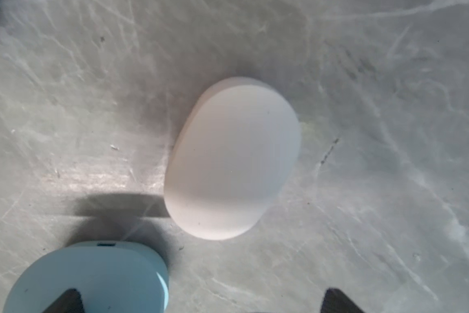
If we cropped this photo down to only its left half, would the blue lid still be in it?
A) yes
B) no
A) yes
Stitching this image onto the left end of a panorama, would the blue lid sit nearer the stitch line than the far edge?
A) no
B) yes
A) no
